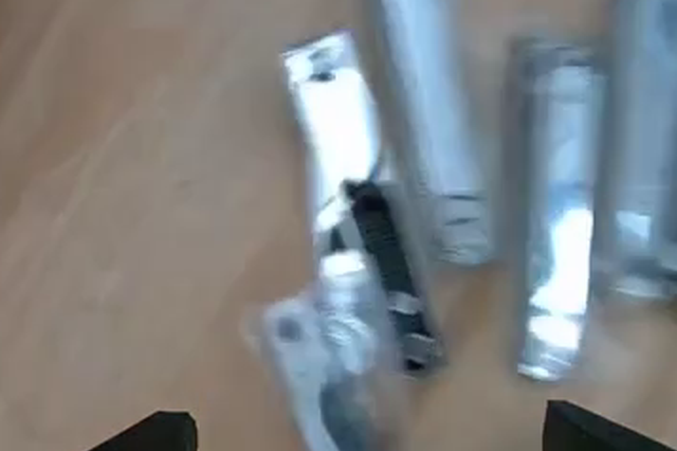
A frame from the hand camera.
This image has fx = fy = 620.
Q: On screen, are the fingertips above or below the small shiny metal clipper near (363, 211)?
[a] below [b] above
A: [a] below
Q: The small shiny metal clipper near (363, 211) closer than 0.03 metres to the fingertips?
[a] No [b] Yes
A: [a] No
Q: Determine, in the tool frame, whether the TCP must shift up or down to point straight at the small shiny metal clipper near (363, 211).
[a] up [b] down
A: [a] up
